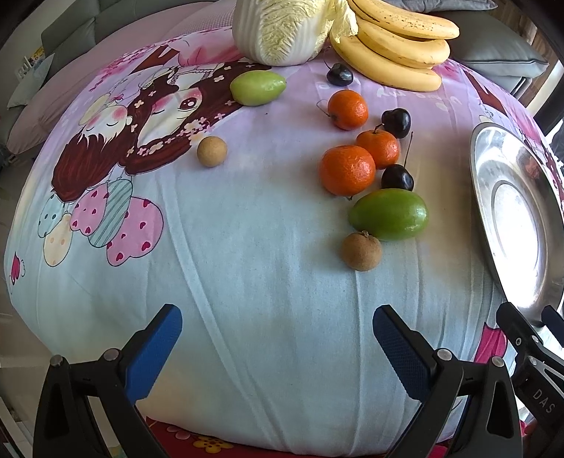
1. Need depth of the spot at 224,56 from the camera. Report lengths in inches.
7.3 in
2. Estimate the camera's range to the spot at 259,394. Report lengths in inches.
3.5 in
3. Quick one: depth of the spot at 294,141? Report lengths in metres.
0.138 m
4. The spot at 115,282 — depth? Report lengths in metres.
0.113 m
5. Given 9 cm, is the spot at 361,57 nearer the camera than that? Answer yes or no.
No
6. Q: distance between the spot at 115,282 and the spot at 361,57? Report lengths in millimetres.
257 mm
